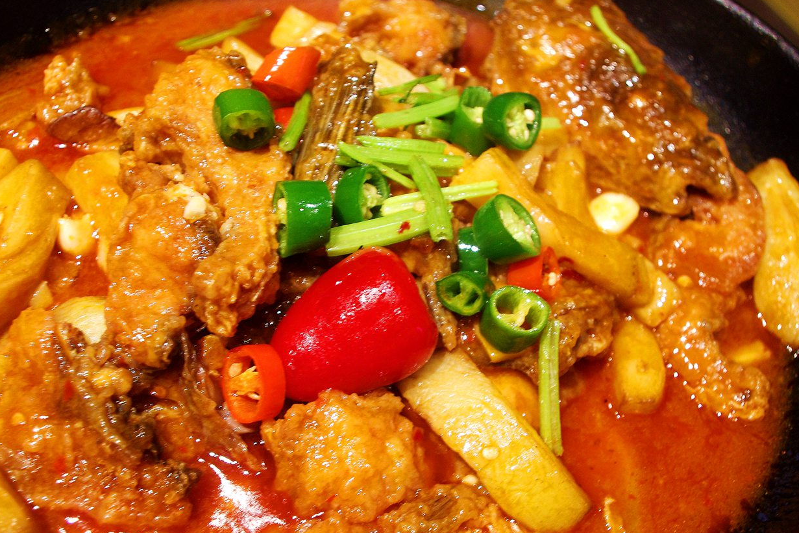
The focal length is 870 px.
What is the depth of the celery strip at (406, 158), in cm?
28.2
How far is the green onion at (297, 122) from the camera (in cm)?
29.3
